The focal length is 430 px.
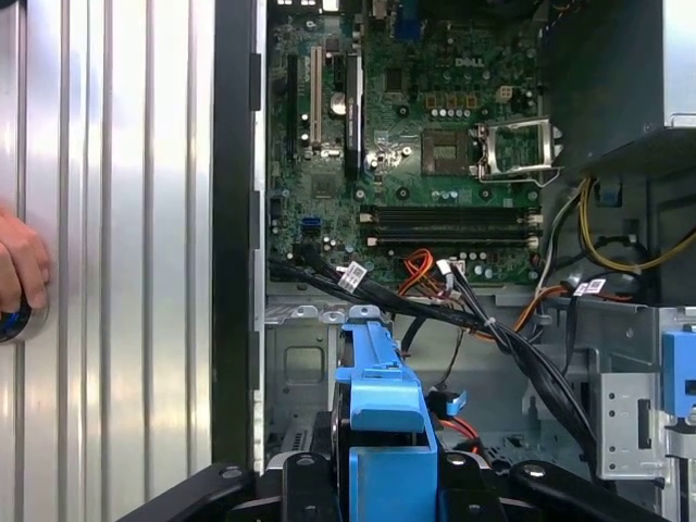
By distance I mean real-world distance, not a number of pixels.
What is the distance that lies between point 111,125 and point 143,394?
0.835 ft

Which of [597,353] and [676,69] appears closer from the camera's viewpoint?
[676,69]

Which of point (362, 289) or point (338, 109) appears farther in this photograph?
point (338, 109)

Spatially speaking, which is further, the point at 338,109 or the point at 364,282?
the point at 338,109

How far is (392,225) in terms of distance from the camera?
37.9 cm

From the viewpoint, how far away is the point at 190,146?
1.335 ft

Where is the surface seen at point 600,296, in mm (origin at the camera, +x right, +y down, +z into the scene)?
(184, 22, 309)

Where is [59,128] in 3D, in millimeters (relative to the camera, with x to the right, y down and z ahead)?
(-269, -129, 402)

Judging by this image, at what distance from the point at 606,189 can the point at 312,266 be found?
28.7 centimetres

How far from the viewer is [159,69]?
40.6 centimetres

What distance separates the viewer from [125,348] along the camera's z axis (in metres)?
0.40

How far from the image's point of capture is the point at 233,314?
0.23m

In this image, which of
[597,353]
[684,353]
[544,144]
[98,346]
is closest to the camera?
[684,353]

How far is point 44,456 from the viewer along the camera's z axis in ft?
1.30

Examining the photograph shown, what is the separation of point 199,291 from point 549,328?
31.3 cm

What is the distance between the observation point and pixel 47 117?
0.40m

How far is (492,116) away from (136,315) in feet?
1.24

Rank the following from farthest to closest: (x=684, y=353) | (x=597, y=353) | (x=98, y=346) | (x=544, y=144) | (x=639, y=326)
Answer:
1. (x=98, y=346)
2. (x=544, y=144)
3. (x=597, y=353)
4. (x=639, y=326)
5. (x=684, y=353)

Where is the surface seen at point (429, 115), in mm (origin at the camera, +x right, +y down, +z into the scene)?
(76, -136, 390)

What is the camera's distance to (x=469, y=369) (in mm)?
405

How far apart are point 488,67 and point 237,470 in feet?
1.31

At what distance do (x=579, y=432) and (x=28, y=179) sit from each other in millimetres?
502

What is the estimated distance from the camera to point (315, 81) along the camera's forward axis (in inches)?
14.86
